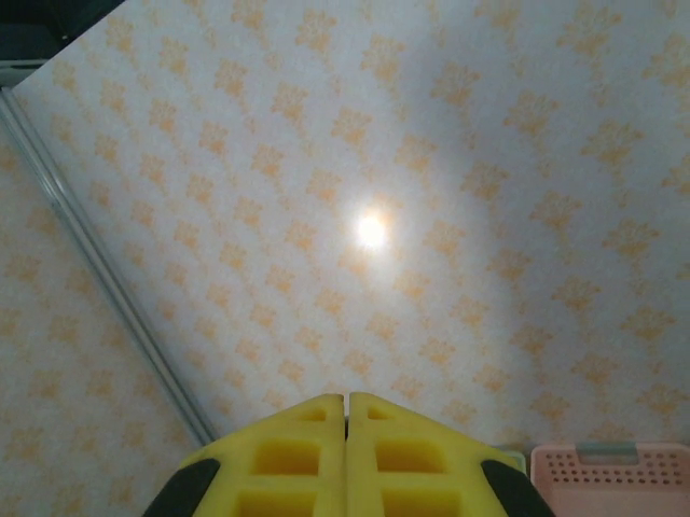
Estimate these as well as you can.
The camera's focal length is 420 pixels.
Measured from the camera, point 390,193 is 23.1 inches away.
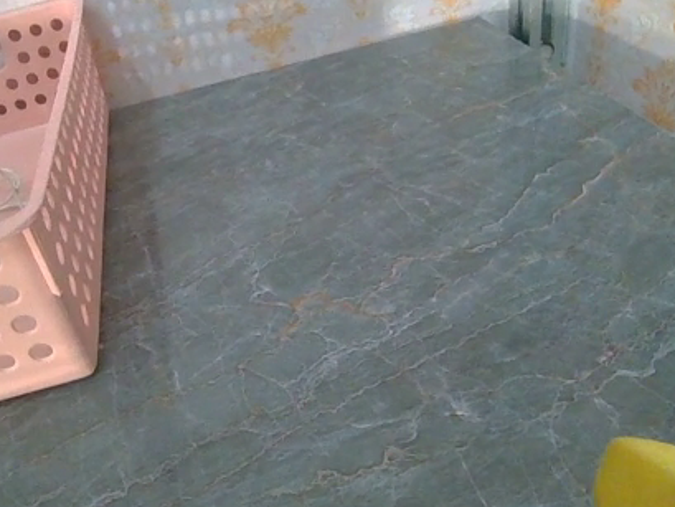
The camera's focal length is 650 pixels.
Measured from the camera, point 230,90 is 18.2 inches away.
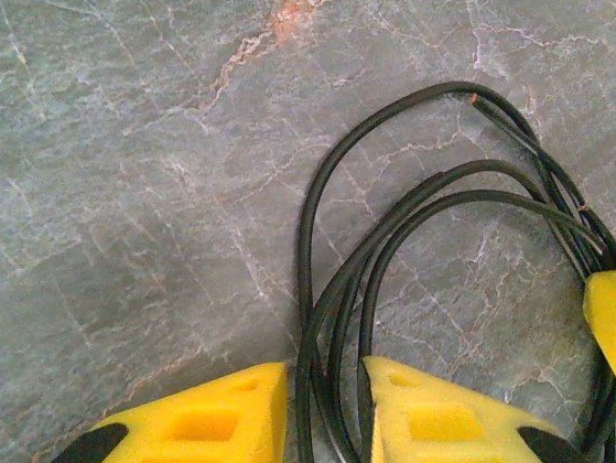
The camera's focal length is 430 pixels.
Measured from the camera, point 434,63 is 5.0 inches away.
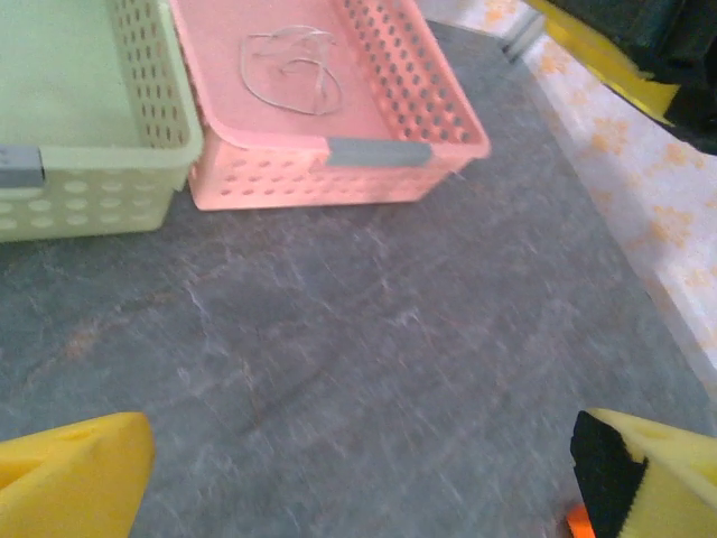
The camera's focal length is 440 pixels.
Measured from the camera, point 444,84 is 13.8 inches away.
